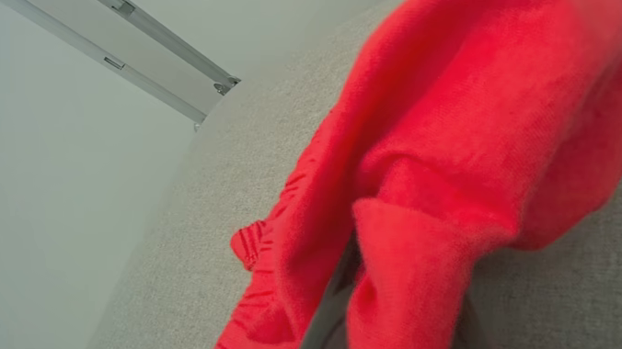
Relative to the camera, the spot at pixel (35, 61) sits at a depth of 82.2 centimetres.
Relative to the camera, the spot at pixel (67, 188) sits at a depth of 81.9 centimetres.
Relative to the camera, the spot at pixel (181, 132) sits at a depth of 94.5 centimetres.
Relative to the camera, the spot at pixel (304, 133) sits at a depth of 31.8 centimetres.
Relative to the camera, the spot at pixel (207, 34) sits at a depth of 89.7 centimetres.
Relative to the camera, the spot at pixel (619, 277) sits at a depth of 11.7 centimetres.
